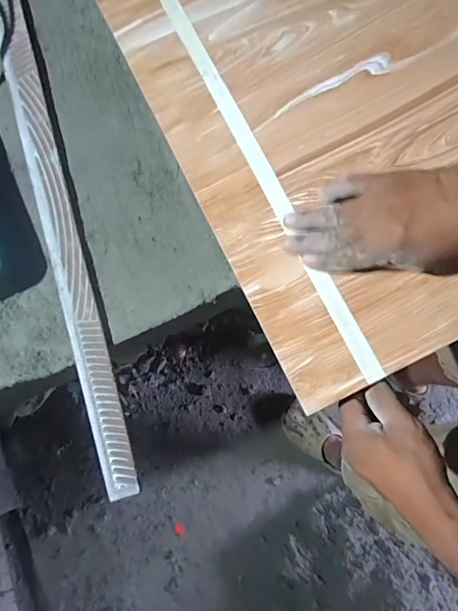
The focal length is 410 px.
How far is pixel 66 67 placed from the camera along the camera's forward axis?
45.9 centimetres

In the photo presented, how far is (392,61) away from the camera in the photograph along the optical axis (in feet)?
1.39

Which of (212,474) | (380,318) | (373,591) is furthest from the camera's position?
(212,474)

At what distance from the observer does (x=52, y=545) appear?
1.19 meters

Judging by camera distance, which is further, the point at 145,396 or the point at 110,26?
the point at 145,396

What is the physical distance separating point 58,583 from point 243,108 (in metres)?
1.33

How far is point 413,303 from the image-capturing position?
377 millimetres

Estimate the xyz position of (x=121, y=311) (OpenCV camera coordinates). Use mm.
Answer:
(-103, 5, 402)

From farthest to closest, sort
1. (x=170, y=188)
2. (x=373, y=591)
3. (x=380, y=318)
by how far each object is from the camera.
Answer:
1. (x=373, y=591)
2. (x=170, y=188)
3. (x=380, y=318)

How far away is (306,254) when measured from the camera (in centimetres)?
38.2

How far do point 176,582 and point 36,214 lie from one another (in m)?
1.13

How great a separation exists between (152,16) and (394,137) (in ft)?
0.95

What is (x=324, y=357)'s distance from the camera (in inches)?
14.62

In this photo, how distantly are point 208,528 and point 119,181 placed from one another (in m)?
1.06

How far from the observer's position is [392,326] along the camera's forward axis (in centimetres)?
37.6

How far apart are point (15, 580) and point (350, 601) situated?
93.3 centimetres

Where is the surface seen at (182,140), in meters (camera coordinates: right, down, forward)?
(-0.046, -0.166, 0.421)

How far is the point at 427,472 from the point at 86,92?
49.0cm

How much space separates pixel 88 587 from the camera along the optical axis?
115.9 centimetres

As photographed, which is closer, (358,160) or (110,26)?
(358,160)

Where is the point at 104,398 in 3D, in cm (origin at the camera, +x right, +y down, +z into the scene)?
(-11.3, 8.5, 37.9)

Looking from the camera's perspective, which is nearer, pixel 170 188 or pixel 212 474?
pixel 170 188

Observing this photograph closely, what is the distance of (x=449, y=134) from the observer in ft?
1.32
